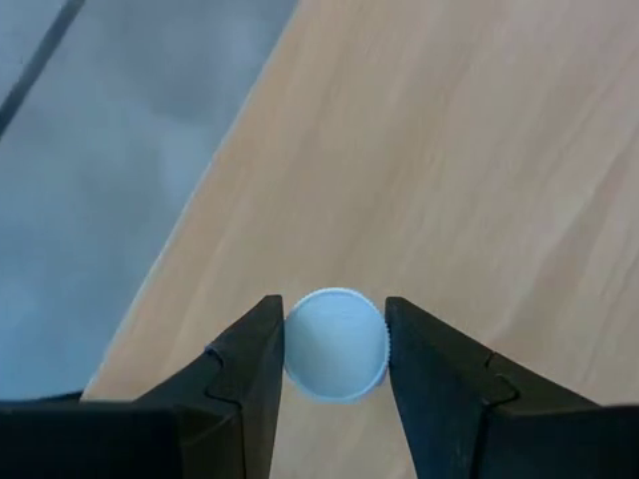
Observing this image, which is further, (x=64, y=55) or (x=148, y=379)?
(x=64, y=55)

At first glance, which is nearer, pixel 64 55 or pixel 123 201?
pixel 123 201

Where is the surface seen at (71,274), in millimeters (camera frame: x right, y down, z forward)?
(-514, 73, 867)

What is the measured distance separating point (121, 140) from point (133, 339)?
860mm

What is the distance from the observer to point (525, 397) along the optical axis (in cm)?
6.1

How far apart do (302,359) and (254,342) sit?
0.03 metres

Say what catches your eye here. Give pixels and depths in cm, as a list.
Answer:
- ribbed white cap (337, 345): 10.3 cm

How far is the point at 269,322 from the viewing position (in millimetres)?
86

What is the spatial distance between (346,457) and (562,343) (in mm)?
84

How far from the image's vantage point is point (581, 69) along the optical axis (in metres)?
0.17

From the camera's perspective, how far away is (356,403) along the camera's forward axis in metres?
0.15

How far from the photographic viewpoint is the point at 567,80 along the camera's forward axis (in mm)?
169

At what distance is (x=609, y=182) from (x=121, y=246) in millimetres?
873

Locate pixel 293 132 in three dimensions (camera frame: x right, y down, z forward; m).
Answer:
(-0.011, -0.044, 0.179)

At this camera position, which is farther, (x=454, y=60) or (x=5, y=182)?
(x=5, y=182)

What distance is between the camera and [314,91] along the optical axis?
0.597 feet

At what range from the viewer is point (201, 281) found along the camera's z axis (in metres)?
0.17

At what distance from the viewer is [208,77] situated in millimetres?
919
